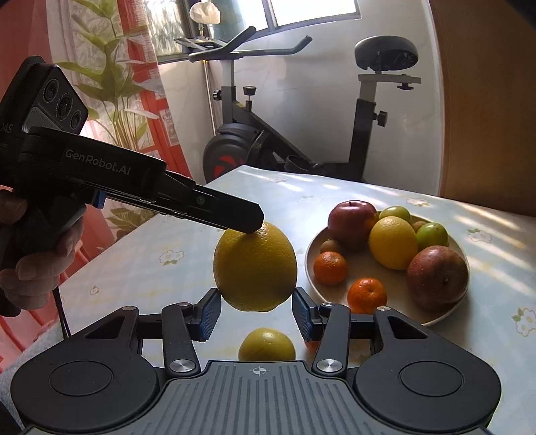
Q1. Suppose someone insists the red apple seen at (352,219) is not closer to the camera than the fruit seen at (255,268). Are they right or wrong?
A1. right

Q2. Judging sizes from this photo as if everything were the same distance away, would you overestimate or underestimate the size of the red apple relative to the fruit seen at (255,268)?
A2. underestimate

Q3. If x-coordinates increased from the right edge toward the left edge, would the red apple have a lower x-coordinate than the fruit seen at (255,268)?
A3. yes

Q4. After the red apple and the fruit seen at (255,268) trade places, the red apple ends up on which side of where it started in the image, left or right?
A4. left

